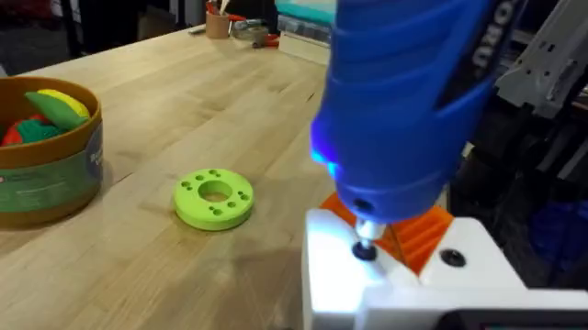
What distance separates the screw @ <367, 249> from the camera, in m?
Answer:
roughly 0.095 meters
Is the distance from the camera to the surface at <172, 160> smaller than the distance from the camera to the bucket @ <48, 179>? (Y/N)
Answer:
N
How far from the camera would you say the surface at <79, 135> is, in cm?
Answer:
roughly 28.9 centimeters
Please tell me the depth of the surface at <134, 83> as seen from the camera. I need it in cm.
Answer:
roughly 56.1 centimeters
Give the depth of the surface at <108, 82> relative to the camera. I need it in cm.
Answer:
roughly 54.6 centimeters
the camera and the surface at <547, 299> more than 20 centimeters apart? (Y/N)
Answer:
N
